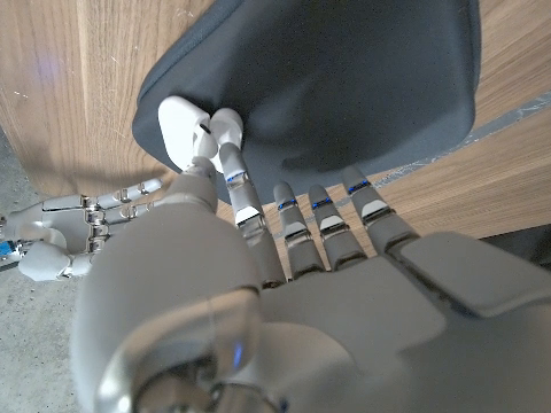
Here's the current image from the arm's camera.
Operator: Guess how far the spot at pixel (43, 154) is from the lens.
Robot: 37.4 centimetres.
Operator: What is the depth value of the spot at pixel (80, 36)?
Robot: 21.2 centimetres.
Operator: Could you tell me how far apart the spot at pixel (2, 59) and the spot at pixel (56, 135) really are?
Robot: 11.0 centimetres.
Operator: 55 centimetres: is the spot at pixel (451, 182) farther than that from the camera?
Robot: No.
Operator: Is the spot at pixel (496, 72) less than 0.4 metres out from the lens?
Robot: Yes.
